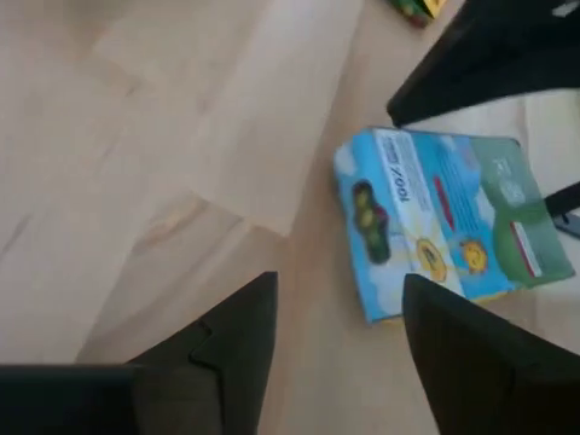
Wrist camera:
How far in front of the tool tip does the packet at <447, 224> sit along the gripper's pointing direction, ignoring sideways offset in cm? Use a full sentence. The gripper's remaining advance to be level with the packet at <447, 224> is 4.5 centimetres.
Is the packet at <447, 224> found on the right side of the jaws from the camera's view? Yes.
